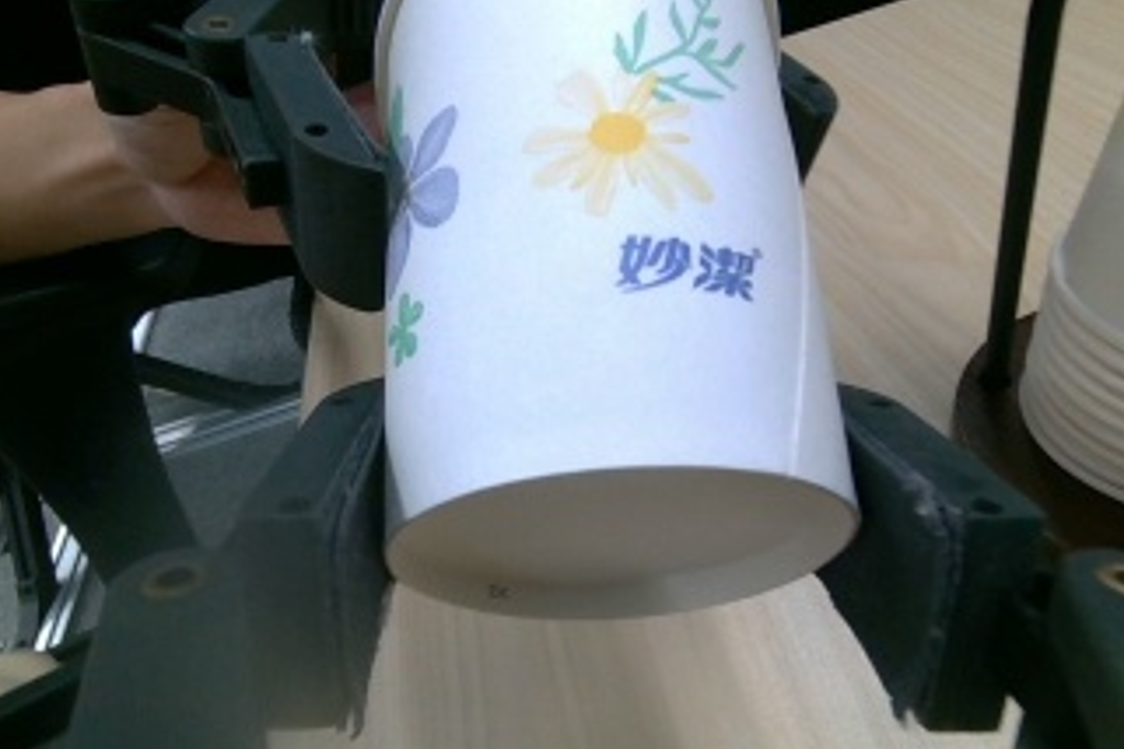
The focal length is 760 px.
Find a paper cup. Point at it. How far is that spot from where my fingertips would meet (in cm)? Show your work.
Where the fingertips would meet: pixel (594, 432), depth ~ 11.2 cm
Paper cup: pixel (621, 470), depth ~ 6.1 cm
Forward = object depth - fingertip depth = 6.1 - 11.2 = -5.1 cm
Right of the fingertips ~ -0.2 cm
Down from the fingertips ~ 0.0 cm
Total distance = sqrt(forward**2 + right**2 + down**2) = sqrt((-5.1)**2 + (-0.2)**2 + 0.0**2) = 5.1 cm
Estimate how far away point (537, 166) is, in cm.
6.8
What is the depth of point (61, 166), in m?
0.302
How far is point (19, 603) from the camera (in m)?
1.108
